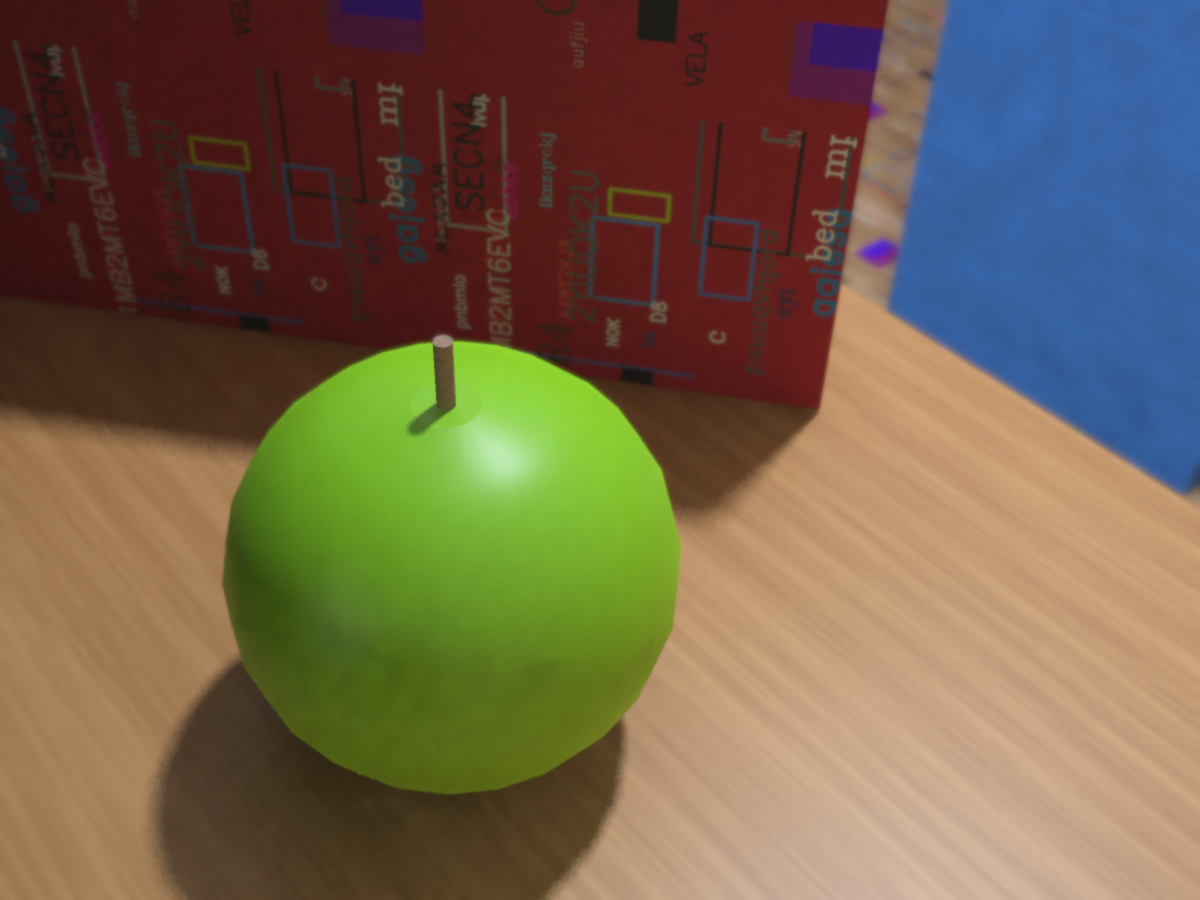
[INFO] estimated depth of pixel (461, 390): 0.185 metres
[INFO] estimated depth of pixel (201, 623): 0.231 metres
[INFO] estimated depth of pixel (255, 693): 0.221 metres
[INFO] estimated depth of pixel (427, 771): 0.183 metres
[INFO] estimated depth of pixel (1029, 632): 0.235 metres
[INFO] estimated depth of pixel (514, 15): 0.233 metres
